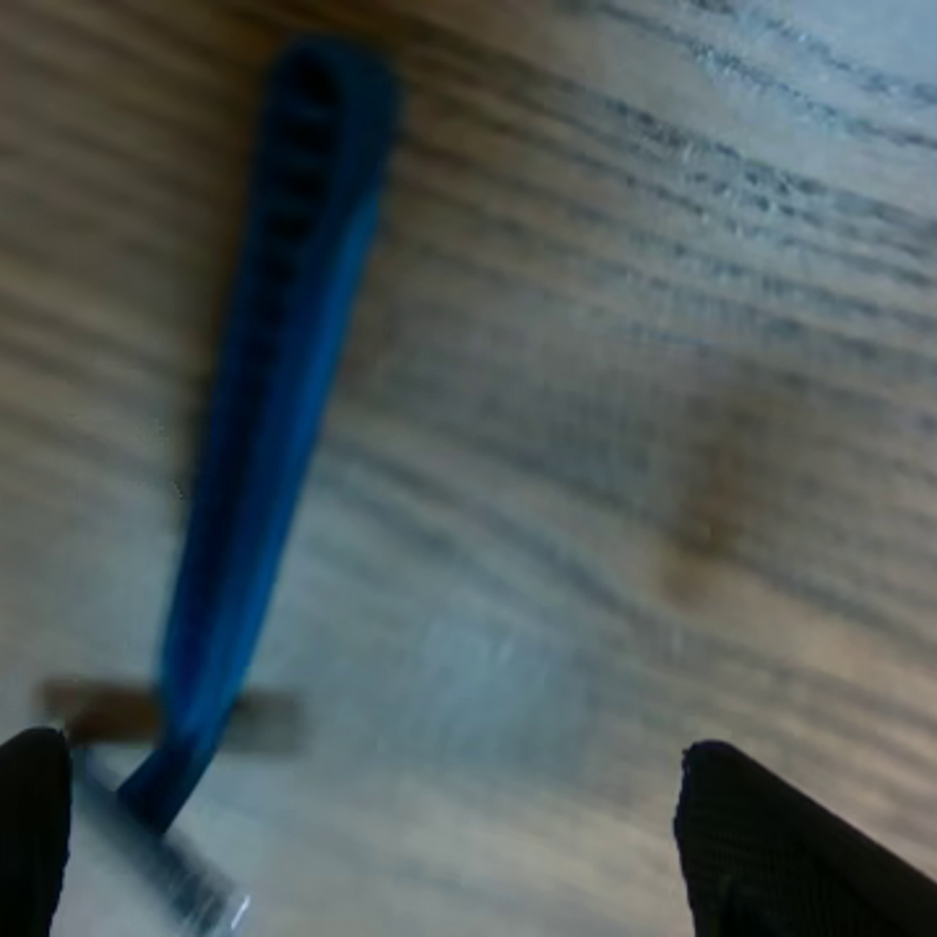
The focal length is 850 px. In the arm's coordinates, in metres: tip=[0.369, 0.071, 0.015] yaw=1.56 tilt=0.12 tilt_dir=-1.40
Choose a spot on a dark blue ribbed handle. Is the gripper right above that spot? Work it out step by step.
Dark blue ribbed handle: at (334, 89)
Going straight down, the gripper lands at: (394, 637)
Gap right in the picture ~ -0.006 m
Gap up in the picture ~ 0.069 m
Picture right, in the arm's axes = (cos(yaw), sin(yaw)) = (cos(1.56), sin(1.56)) = (0.011, 1.000)
Picture up, in the arm's axes = (-sin(yaw), cos(yaw)) = (-1.000, 0.011)
Move = gap right * picture right + gap up * picture up = -0.006 * (0.011, 1.000) + 0.069 * (-1.000, 0.011) = (-0.069, -0.005) m
Target = tip + move = (0.369, 0.071) + (-0.069, -0.005) = (0.300, 0.066) m
Distance to move = sqrt((-0.069)**2 + (-0.005)**2) = 0.069 m
Lined up (within 0.02 m)? 0.069 >= 0.02, so no
